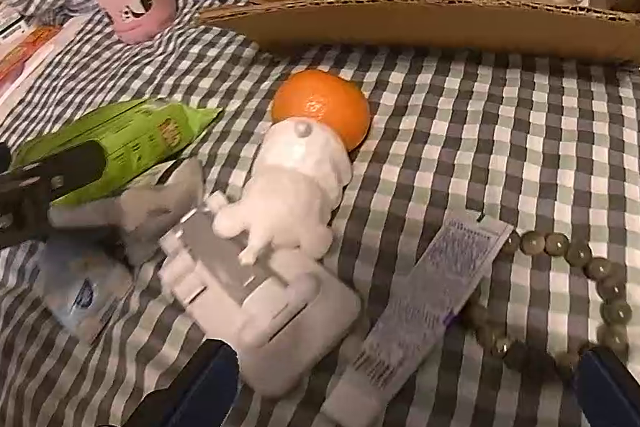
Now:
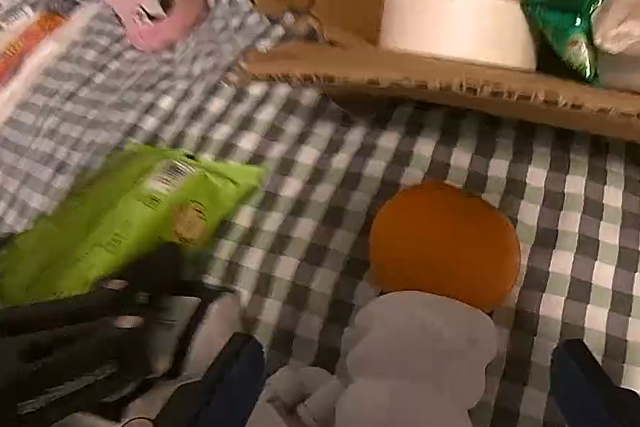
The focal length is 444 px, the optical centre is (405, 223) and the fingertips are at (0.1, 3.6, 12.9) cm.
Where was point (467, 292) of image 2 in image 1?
[323, 119]
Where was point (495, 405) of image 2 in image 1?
[353, 205]
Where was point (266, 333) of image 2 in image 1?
[210, 184]
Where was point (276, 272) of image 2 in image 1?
[219, 151]
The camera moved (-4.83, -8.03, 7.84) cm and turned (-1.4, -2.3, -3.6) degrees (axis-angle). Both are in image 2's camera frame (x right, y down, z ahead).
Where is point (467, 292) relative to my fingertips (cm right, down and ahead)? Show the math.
In image 1: (323, 119)
Lens distortion: small
With the camera's turn undone = (323, 119) rotated by (1.4, 2.3, 3.6) degrees = (348, 104)
Shift in y = 104 - 292 = -188 px
Pixels from centre = 104 - 223 = -119 px
Depth = (focal length · move down - pixels from centre · move ahead) / shift = (444 · (-8.03) - (-119) · 7.84) / (-188) = (-3565.32 - (-932.96)) / (-188) = -2632.36 / (-188) = 14.0 cm
Right of the camera = (x - centre x) · depth / focal length = (467 - 405) · 14.0 / 444 = 2.0 cm
Down from the camera = (y - centre y) · depth / focal length = (292 - 223) · 14.0 / 444 = 2.2 cm
From the fingertips = (right, down, depth) - fingertips = (2.0, 2.2, 14.0) - (0.1, 3.6, 12.9) = (1.9, -1.4, 1.1) cm
Between the fingers? maybe
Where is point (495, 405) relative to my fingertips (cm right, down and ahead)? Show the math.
In image 1: (353, 205)
Lens distortion: noticeable, but triangulation still works here
With the camera's turn undone = (353, 205) rotated by (1.4, 2.3, 3.6) degrees = (372, 192)
Shift in y = 192 - 405 = -213 px
Pixels from centre = 192 - 223 = -31 px
Depth = (focal length · move down - pixels from centre · move ahead) / shift = (444 · (-8.03) - (-31) · 7.84) / (-213) = (-3565.32 - (-243.04)) / (-213) = -3322.28 / (-213) = 15.6 cm
Right of the camera ≈ 3.4 cm
Down from the camera ≈ 6.9 cm
From the fingertips = (right, down, depth) - fingertips = (3.4, 6.9, 15.6) - (0.1, 3.6, 12.9) = (3.3, 3.3, 2.7) cm
Between the fingers? no
